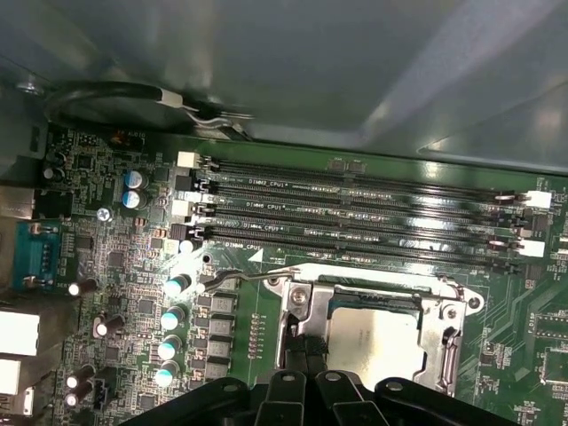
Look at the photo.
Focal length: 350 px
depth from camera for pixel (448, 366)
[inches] 6.3
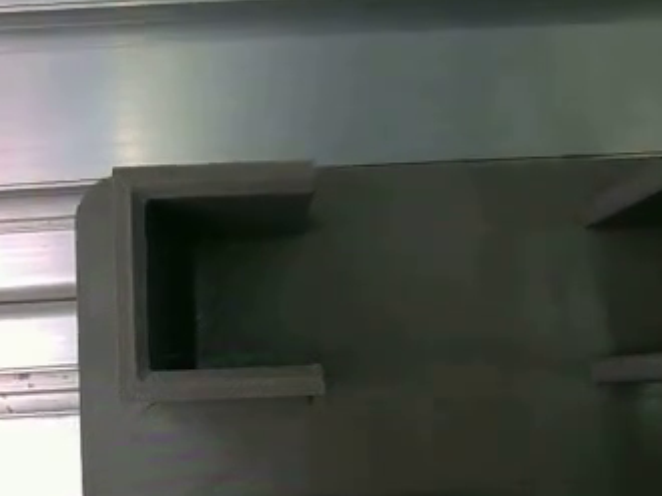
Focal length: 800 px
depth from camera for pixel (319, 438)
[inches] 6.4
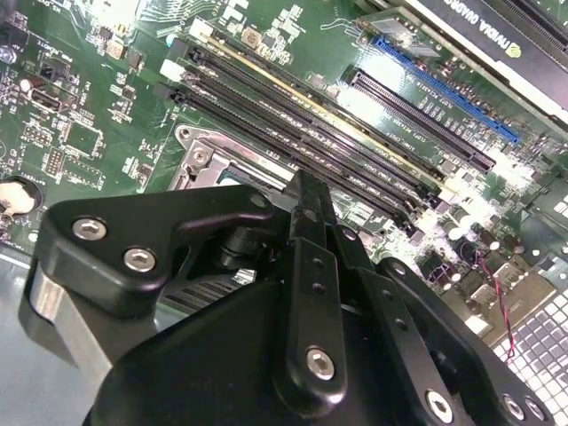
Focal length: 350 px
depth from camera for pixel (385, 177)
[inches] 7.7
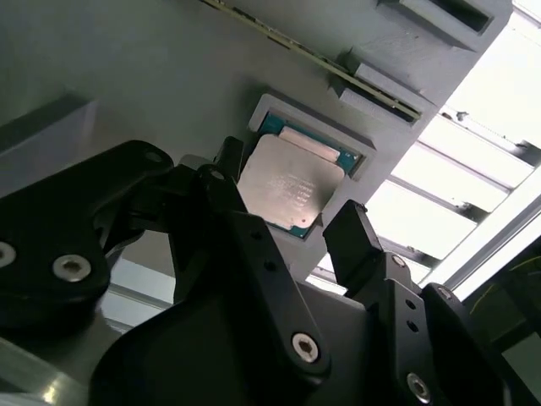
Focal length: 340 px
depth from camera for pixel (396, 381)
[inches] 2.5
